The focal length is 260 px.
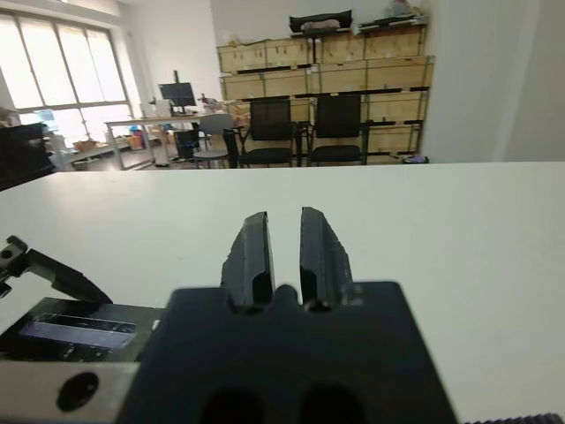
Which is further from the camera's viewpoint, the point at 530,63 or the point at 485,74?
the point at 485,74

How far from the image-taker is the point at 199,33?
389.0 cm

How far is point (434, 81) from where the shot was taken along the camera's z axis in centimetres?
233.0

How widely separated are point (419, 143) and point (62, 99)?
15.554 ft

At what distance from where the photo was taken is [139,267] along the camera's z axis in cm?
29.5

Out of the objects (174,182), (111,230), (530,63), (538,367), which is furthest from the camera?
(530,63)

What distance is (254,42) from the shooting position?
2.735 metres

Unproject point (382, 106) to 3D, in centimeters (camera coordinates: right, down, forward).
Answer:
(89.8, -118.7, 258.4)

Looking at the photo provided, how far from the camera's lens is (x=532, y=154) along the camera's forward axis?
1856 mm

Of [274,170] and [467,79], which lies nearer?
[274,170]

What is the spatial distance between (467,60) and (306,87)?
1407mm

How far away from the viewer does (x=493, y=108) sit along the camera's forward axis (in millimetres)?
2037

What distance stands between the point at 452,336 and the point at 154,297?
0.251m

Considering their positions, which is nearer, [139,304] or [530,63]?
[139,304]

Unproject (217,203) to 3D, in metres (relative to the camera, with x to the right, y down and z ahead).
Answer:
(-0.134, -0.042, 0.474)

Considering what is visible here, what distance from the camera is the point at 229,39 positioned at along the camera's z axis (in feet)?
9.319

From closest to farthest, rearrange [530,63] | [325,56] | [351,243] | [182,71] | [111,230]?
[351,243] → [111,230] → [530,63] → [325,56] → [182,71]

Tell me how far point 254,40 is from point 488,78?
223.9cm

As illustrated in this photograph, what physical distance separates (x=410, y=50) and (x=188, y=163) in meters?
2.795

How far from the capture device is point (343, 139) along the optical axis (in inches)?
103.46

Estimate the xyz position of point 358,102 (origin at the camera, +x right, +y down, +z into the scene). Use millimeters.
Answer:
(635, -1179, 2477)

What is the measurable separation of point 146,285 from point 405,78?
2864 millimetres

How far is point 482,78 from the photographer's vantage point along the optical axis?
2.026 m
